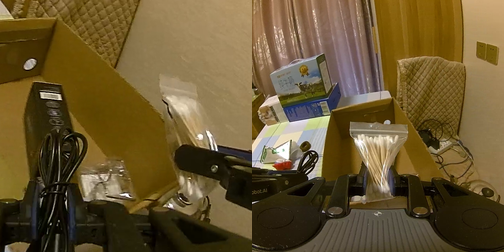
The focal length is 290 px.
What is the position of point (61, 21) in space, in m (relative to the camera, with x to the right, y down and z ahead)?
(-0.105, -0.177, 0.455)

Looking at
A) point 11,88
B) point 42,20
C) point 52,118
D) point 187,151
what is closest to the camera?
point 187,151

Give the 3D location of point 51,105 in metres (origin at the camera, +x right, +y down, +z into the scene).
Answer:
(-0.099, -0.028, 0.375)

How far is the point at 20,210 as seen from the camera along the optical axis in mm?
96

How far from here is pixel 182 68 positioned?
2.921 ft

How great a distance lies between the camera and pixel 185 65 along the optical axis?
87.7cm

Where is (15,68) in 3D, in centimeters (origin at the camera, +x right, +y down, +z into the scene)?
(-19.3, -10.2, 47.2)

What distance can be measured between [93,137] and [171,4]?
60.3 centimetres

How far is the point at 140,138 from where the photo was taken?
406 mm

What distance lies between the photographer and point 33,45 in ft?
1.519

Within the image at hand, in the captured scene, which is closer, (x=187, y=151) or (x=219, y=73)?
(x=187, y=151)

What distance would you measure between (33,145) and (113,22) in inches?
27.20

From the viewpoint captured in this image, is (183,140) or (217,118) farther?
(217,118)

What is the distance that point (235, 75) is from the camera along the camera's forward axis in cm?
75.7

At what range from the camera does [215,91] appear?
815 mm

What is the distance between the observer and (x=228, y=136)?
804 mm

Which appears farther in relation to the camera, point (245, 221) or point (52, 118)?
point (245, 221)

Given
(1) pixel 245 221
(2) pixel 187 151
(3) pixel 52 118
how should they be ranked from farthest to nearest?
(1) pixel 245 221 > (3) pixel 52 118 > (2) pixel 187 151

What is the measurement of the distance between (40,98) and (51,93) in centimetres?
2.2

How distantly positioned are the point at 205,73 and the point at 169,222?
2.612 ft

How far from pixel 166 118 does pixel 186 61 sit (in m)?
0.703

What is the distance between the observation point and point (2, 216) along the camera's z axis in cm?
8.4
